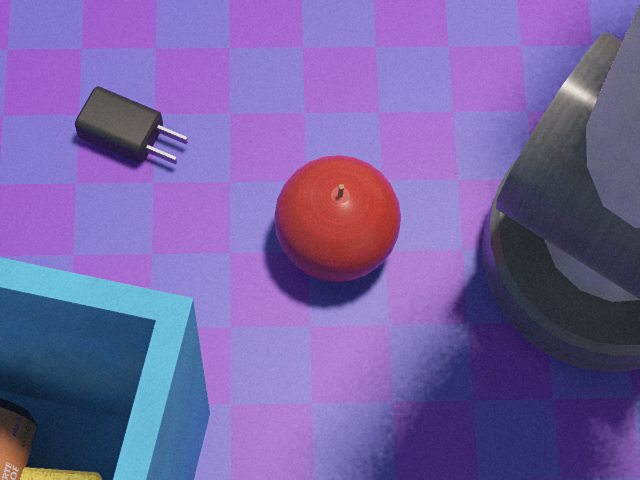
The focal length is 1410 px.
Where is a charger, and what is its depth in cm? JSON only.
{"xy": [123, 126], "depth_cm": 72.8}
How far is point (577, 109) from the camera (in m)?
0.60
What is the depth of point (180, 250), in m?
0.72
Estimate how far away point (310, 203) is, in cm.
67.5
